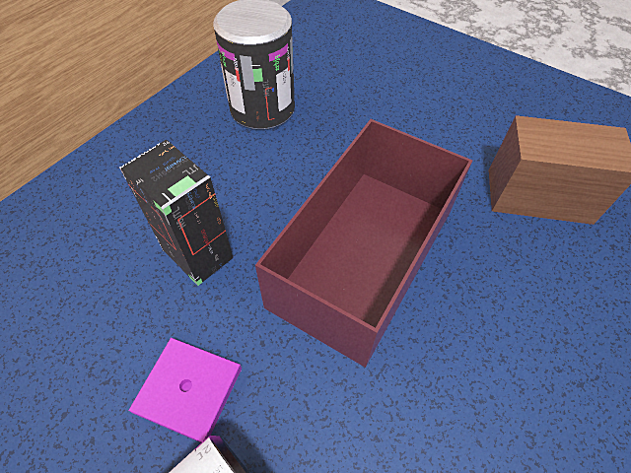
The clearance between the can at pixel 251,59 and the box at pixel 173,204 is 13.4 cm.
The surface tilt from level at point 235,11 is 0°.
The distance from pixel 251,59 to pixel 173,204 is 19.0 cm.
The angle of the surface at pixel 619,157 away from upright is 90°.
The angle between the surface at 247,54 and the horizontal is 90°.
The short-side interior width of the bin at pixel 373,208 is 9.1 cm.
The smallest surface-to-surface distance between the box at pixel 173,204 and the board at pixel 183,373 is 5.1 cm.
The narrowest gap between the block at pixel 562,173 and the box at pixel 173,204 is 25.2 cm.
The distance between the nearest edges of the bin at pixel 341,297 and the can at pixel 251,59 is 10.9 cm.
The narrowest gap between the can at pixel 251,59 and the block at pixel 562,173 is 22.1 cm.
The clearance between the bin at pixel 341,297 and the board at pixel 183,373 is 5.1 cm.
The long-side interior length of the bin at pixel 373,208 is 17.2 cm.
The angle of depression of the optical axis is 56°.
